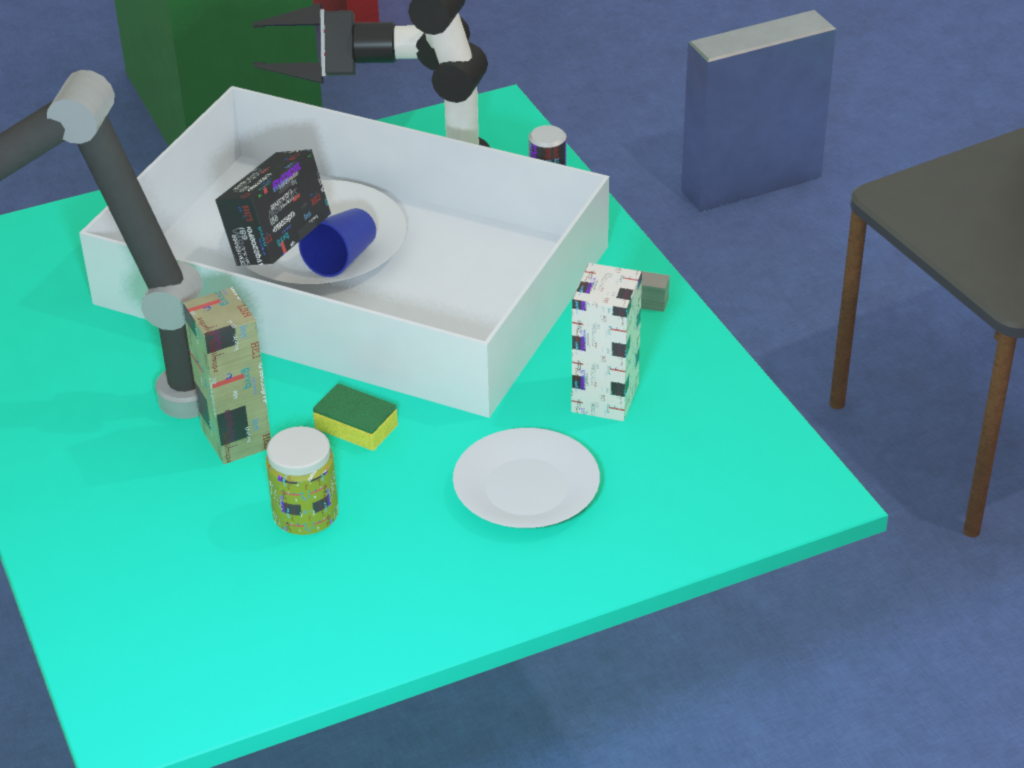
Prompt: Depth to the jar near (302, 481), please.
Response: It's roughly 233cm from the lens.

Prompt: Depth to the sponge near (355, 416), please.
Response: Its depth is about 250cm.

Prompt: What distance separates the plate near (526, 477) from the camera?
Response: 246cm or so.

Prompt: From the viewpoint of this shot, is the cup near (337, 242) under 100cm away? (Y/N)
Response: N.

